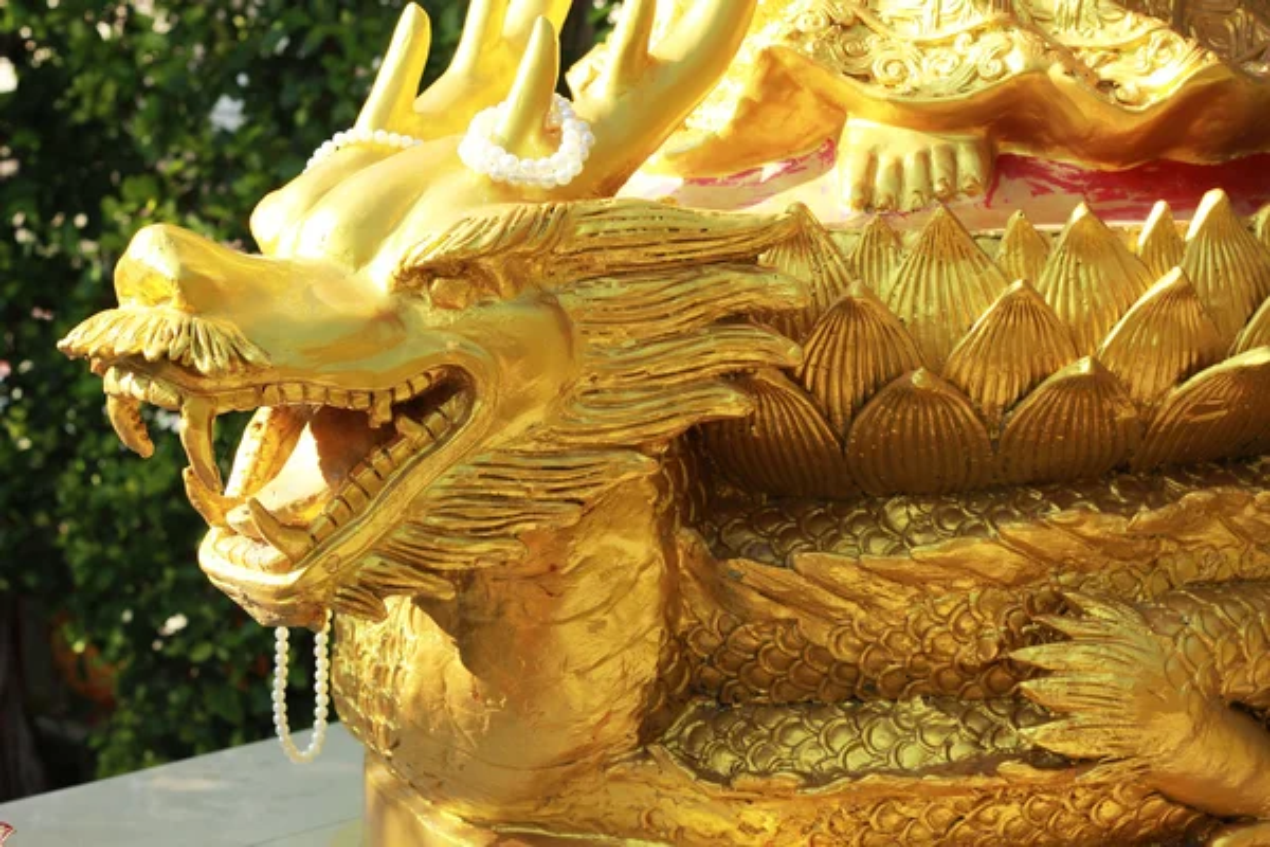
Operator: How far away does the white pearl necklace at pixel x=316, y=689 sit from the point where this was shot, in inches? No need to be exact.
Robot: 72 in.
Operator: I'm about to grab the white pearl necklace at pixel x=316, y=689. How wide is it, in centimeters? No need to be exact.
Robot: That'd be about 4 cm.
